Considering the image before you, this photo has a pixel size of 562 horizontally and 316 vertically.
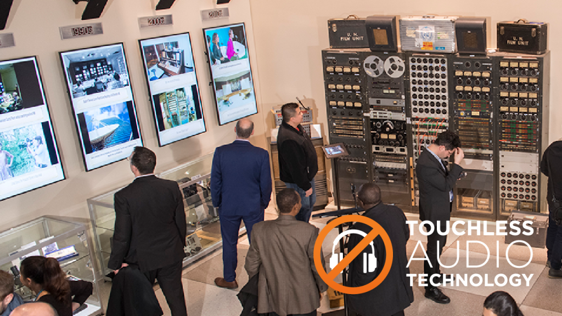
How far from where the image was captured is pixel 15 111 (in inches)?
185

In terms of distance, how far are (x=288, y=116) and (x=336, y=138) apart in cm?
166

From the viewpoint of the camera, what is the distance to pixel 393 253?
344cm

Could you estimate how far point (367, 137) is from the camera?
21.9ft

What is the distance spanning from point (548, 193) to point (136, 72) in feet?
13.9

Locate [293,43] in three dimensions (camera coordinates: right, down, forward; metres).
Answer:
(0.17, -1.54, 7.29)

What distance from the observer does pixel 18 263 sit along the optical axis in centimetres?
454

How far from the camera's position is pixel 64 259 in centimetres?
479

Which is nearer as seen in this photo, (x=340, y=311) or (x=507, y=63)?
(x=340, y=311)

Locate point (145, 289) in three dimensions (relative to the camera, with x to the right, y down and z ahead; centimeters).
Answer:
(-101, 98, 404)

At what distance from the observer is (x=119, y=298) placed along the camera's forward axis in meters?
4.02

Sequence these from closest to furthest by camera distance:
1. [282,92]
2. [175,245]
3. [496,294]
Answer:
[496,294] < [175,245] < [282,92]

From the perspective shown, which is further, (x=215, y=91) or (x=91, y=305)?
(x=215, y=91)

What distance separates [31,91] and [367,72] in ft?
11.9

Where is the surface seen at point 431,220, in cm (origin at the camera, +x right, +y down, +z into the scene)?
(122, 51, 445)

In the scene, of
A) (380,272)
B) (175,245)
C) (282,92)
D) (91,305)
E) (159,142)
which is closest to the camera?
(380,272)

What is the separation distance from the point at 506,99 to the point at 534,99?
270 mm

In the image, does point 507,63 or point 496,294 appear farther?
point 507,63

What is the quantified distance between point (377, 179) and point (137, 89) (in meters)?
3.09

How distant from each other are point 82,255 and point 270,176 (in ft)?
5.94

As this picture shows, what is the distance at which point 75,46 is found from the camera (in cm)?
525

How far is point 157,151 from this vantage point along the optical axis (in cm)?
614

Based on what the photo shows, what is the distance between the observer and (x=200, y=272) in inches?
225
